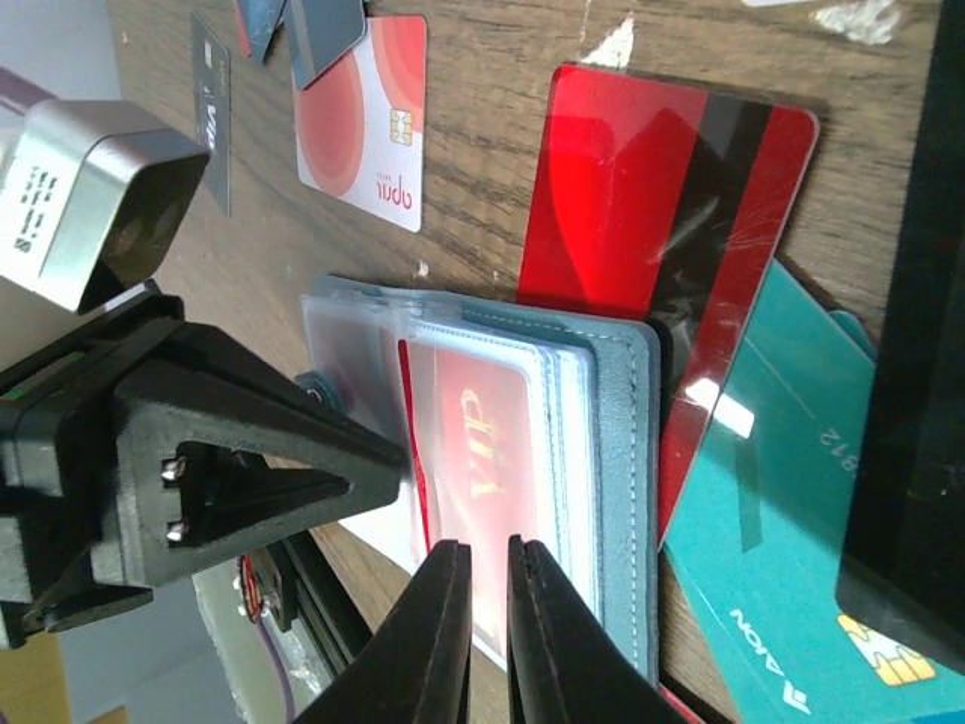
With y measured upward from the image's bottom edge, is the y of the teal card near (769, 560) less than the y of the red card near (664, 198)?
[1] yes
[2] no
1
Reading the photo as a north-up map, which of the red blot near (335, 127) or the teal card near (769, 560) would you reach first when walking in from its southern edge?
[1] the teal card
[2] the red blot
1
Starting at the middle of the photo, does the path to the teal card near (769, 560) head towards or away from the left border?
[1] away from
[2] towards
1
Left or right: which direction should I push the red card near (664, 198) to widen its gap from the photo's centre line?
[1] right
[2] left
1
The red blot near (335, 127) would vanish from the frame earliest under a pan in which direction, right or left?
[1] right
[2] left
1
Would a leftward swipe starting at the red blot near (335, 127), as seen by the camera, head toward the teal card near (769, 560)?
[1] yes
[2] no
2
